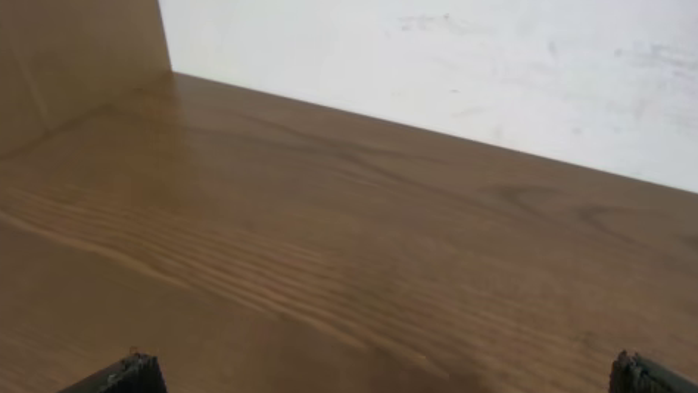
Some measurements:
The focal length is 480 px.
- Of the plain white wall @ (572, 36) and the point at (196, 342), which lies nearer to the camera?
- the point at (196, 342)
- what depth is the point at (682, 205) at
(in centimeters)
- 50.9 cm
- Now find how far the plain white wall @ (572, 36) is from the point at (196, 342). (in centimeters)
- 47.0 cm
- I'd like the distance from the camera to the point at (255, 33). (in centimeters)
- 66.0 cm
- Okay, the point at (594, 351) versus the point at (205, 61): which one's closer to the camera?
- the point at (594, 351)
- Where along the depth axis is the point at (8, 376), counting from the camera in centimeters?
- 33.1 cm
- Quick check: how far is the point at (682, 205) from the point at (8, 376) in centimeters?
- 63.9 cm
